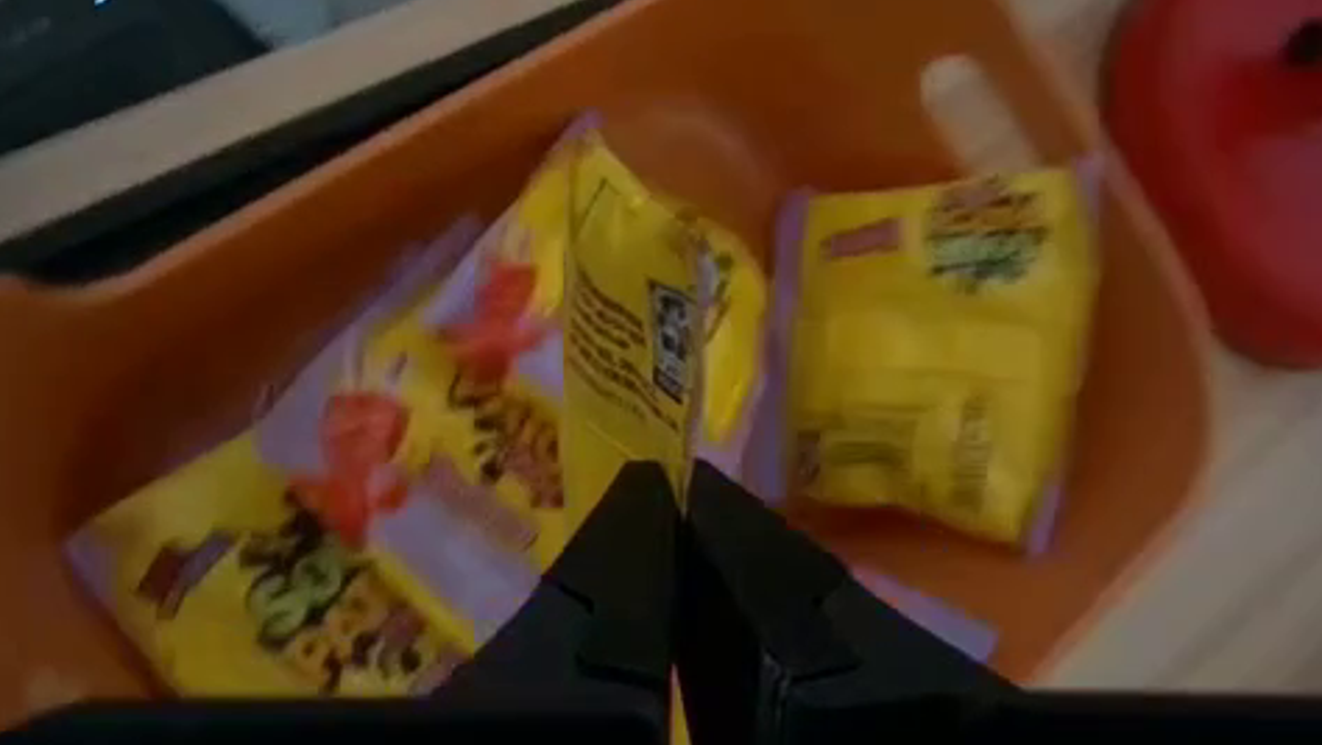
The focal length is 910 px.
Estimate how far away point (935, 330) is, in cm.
19.0
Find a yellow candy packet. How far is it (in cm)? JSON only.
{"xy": [932, 274], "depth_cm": 19.2}
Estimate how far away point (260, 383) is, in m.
0.187
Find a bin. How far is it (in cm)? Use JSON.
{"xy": [46, 394], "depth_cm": 14.1}
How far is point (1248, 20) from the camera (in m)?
0.269
